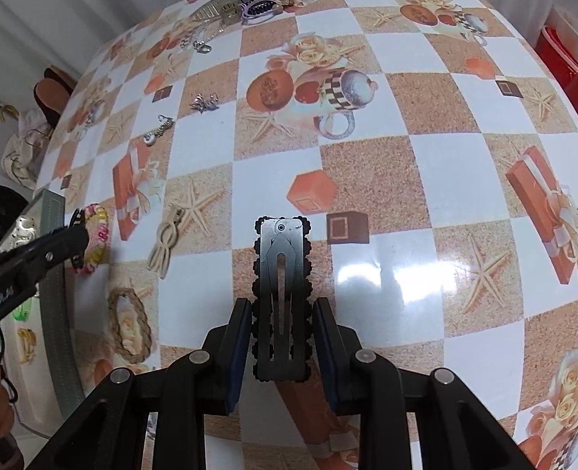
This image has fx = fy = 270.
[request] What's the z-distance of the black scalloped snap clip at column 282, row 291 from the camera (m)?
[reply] Measured from the camera, the black scalloped snap clip at column 282, row 291 is 0.128 m away.
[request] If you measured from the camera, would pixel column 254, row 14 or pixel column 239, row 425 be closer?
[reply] Between pixel column 254, row 14 and pixel column 239, row 425, the one more in the foreground is pixel column 239, row 425.
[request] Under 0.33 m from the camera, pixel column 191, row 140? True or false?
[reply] true
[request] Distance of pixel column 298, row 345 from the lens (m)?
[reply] Along the camera's viewing axis, pixel column 298, row 345 is 0.123 m out.
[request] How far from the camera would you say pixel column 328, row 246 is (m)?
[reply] The distance from the camera to pixel column 328, row 246 is 0.159 m.
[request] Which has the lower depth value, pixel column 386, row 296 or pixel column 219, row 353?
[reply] Comparing pixel column 386, row 296 and pixel column 219, row 353, the smaller distance from the camera belongs to pixel column 219, row 353.
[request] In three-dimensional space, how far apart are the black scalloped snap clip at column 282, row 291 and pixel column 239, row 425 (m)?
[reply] The distance of the black scalloped snap clip at column 282, row 291 from pixel column 239, row 425 is about 0.103 m.
